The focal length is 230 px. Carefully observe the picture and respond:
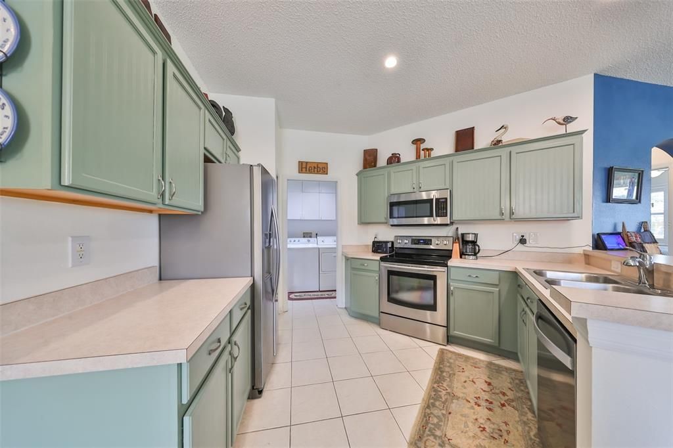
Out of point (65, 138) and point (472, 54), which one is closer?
point (65, 138)

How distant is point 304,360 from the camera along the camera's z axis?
6.93 feet

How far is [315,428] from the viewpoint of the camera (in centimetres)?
140

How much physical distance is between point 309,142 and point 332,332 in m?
2.67

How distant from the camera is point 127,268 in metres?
1.25

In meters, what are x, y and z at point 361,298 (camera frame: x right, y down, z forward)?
(0.33, 0.99, 3.01)

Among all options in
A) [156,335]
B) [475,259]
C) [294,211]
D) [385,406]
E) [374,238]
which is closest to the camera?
[156,335]

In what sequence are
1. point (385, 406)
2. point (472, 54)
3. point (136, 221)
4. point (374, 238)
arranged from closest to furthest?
point (136, 221)
point (385, 406)
point (472, 54)
point (374, 238)

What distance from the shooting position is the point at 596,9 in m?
1.53

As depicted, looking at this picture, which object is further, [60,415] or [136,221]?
[136,221]

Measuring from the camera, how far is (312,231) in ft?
16.3

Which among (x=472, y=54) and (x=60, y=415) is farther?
(x=472, y=54)

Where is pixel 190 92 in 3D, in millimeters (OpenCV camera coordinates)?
(-855, -767, 1330)

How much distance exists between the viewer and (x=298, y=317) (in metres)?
3.12

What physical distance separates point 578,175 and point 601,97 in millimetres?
857

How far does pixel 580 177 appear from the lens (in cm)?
204

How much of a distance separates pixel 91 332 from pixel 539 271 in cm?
265

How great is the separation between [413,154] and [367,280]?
6.14 feet

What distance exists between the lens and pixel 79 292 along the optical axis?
97 cm

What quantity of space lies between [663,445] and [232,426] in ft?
5.17

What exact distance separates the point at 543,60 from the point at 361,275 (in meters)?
2.79

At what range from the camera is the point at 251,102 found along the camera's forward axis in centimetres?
259

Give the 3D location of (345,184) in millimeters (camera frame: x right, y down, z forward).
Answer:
(139, -622, 3555)
